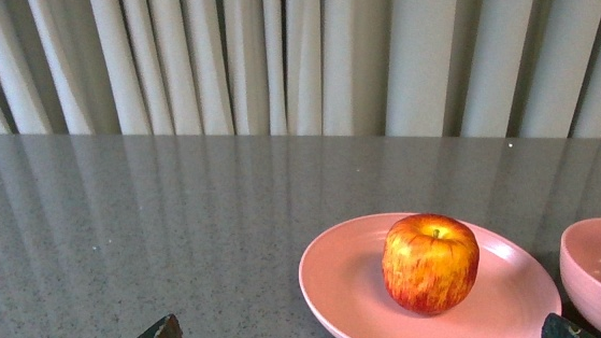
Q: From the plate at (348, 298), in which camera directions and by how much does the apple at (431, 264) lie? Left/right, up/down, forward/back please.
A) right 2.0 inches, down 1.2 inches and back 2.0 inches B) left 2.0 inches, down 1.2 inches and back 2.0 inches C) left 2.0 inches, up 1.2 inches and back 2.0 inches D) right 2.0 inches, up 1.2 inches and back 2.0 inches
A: D
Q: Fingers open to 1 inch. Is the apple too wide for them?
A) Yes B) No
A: A
